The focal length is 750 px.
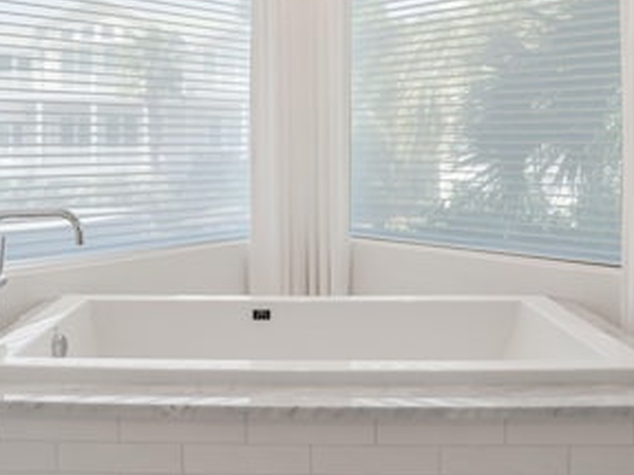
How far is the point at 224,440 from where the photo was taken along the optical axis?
1774 mm

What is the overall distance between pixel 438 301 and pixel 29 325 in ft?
4.44

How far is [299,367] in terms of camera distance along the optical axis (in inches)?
75.0

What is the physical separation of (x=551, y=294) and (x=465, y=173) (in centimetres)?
59

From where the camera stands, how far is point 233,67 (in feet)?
10.9

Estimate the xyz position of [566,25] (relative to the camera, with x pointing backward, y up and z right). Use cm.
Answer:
(-275, 79, 92)

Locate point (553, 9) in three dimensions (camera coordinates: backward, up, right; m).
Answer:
(-2.78, 0.86, 0.89)

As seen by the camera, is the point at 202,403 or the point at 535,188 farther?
the point at 535,188

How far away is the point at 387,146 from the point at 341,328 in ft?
3.20

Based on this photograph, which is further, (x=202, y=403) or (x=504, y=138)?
(x=504, y=138)

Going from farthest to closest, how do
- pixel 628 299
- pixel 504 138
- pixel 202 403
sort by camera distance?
pixel 504 138 → pixel 628 299 → pixel 202 403

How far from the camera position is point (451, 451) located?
179 centimetres

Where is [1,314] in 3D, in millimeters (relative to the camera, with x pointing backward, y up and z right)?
(-2647, -272, -1130)

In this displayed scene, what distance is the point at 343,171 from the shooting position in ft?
10.8

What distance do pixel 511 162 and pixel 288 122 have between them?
98cm

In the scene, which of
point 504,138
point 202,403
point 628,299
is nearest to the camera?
point 202,403

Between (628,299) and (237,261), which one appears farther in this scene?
(237,261)

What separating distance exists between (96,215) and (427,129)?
1.42 metres

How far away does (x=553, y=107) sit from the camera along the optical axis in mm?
2818

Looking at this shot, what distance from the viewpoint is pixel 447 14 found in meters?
3.07

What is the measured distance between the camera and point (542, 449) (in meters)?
1.79

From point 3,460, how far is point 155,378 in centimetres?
39

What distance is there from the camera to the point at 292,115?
10.9 ft
